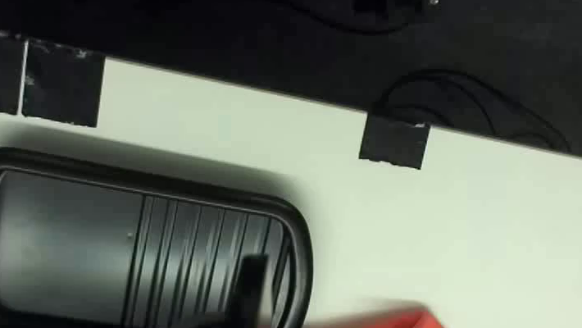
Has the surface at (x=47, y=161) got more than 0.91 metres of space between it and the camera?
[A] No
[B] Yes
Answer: A
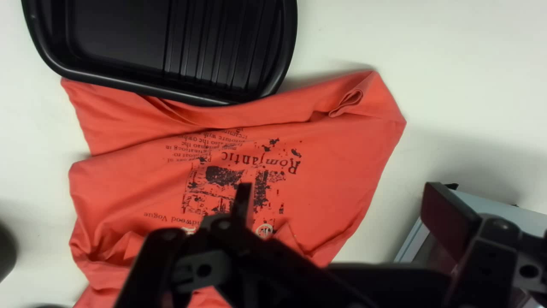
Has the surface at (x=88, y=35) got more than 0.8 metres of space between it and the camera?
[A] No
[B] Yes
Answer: A
